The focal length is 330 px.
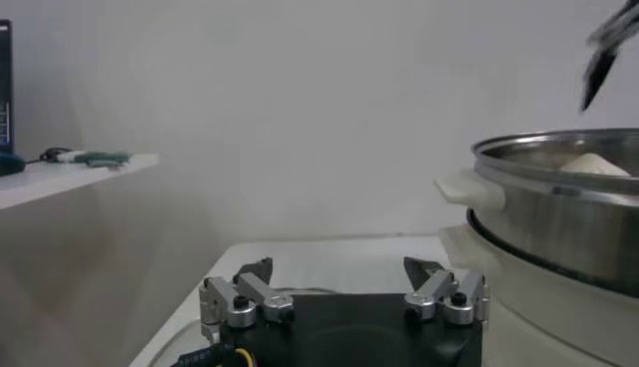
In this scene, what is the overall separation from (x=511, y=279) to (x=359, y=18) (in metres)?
0.503

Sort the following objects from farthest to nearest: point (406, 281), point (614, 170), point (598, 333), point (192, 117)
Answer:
point (192, 117) → point (406, 281) → point (614, 170) → point (598, 333)

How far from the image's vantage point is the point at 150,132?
67.3cm

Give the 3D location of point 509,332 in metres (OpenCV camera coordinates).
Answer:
(0.159, 0.124, 0.277)

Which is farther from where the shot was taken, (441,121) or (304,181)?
(304,181)

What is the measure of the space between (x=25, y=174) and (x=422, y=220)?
653mm

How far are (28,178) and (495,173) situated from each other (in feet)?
1.733

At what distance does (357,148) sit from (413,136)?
10.9 cm

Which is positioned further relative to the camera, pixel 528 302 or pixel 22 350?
pixel 22 350

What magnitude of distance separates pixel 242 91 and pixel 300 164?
180 millimetres

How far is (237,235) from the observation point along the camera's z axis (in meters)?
0.714

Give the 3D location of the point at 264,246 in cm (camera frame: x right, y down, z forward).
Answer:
(-12.0, 12.3, 67.2)

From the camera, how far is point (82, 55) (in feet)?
2.123

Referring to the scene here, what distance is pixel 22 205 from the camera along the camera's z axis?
2.417ft

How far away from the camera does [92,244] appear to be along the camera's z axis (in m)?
0.749

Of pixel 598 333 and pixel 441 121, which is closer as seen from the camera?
pixel 598 333

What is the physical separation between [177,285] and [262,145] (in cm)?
39.4

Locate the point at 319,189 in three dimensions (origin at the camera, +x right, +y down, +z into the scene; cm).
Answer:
(-0.5, 0.7, 67.1)

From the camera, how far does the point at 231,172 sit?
0.679 m

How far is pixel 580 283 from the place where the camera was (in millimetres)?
209

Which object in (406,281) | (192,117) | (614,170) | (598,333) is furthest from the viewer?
(192,117)

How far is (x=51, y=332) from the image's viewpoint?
2.694 ft

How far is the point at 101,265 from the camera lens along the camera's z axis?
0.761 metres
